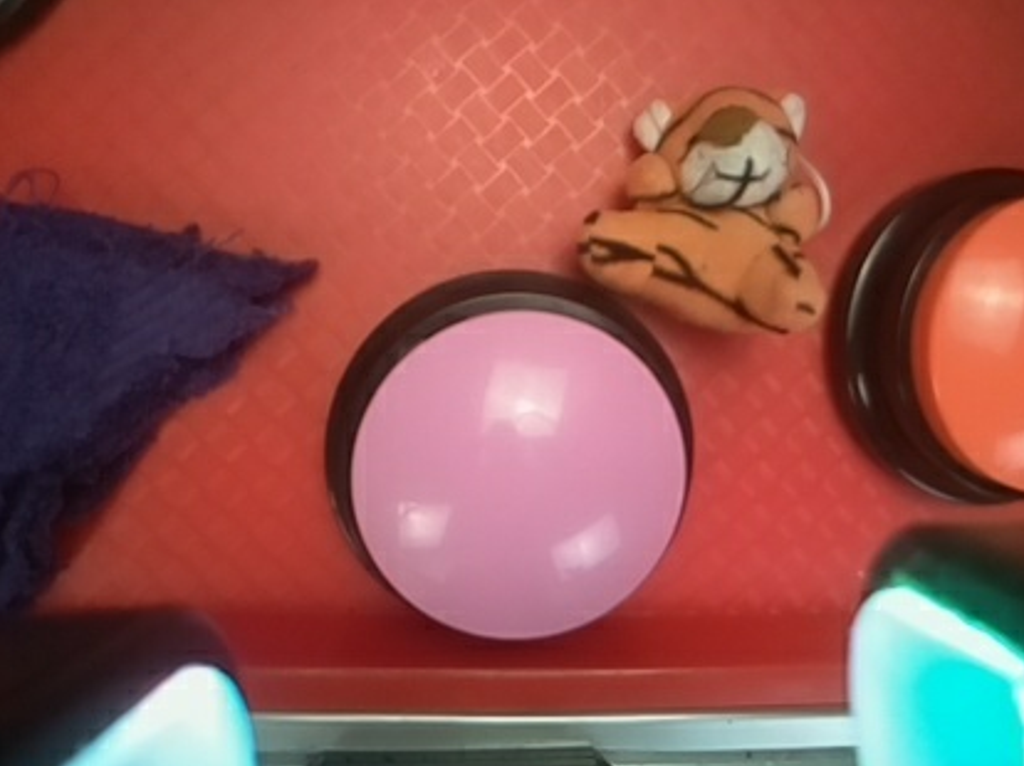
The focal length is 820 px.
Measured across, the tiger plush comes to 5.3cm.
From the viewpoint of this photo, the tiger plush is 17.7cm away.
